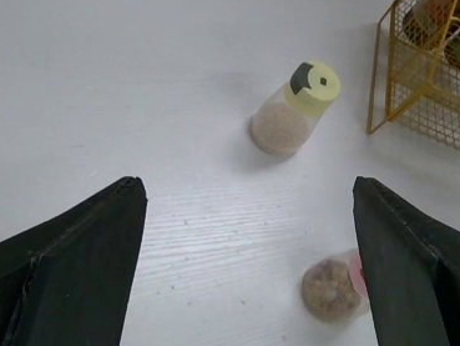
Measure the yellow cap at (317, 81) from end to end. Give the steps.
Physical size ≈ 5.3 cm
Edge pixels: (296, 107), (329, 67)
Size in the image = √((329 − 296)² + (107 − 67)²) = 52 px
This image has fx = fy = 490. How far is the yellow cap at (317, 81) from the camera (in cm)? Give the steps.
Distance from the camera = focal length × physical size / size in the image = 490 × 5.3 / 52 = 49.9 cm
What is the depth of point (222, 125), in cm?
52.7
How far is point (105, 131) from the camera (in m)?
0.472
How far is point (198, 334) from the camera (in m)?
0.412
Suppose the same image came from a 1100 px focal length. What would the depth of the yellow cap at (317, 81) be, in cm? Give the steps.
Distance from the camera = focal length × physical size / size in the image = 1100 × 5.3 / 52 = 112.1 cm
